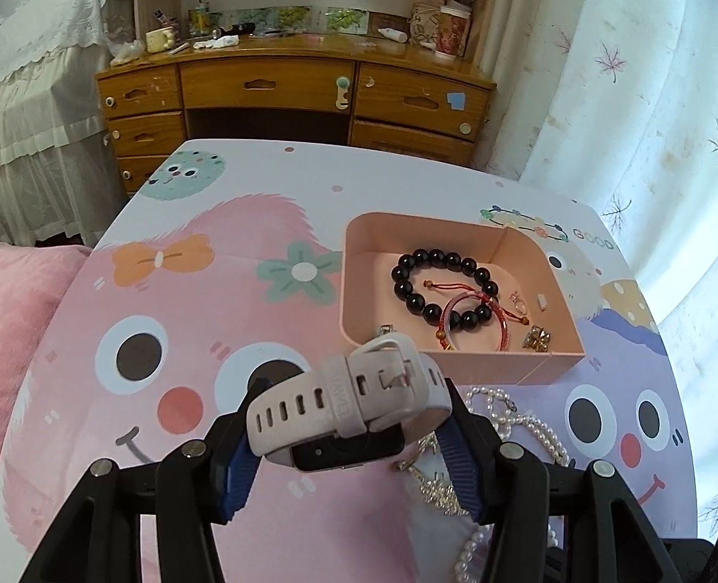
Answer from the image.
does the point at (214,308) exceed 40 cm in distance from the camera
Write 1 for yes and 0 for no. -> 0
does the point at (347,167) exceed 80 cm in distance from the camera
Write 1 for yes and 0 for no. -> 0
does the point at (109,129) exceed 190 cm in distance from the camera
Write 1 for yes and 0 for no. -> 0
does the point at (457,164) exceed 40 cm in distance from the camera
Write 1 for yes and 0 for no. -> 1
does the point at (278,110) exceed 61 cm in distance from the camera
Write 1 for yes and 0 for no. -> 1
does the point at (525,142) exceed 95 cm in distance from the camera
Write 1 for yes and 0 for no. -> 0
